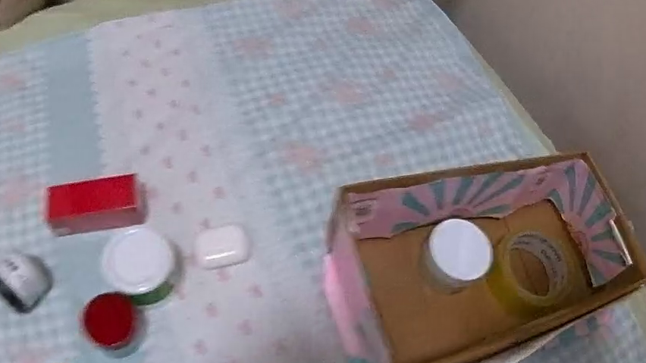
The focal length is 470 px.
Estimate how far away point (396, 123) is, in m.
0.566
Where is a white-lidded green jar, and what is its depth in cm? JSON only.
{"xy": [136, 264], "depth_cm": 41.0}
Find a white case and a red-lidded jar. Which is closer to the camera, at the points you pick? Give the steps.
White case: at (221, 245), depth ≈ 46.5 cm
Red-lidded jar: at (111, 323), depth ≈ 39.5 cm
Comparison: 39.5 < 46.5
Answer: red-lidded jar
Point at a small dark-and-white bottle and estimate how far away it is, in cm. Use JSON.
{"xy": [20, 279], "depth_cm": 39.6}
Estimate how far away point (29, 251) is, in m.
0.452
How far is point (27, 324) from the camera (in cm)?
41.7
